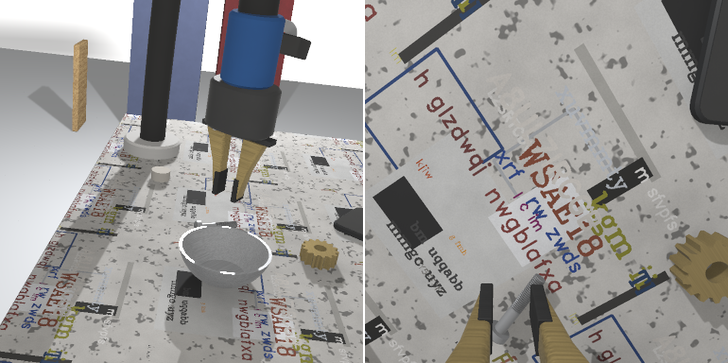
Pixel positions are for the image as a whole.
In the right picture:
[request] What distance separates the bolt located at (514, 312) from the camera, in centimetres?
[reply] 19.9
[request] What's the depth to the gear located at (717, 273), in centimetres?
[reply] 21.3
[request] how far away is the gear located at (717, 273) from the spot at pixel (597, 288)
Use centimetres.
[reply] 7.0
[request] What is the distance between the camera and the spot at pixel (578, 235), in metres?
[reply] 0.206
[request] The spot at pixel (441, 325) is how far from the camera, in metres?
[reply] 0.207
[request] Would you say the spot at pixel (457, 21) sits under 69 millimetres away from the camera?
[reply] no
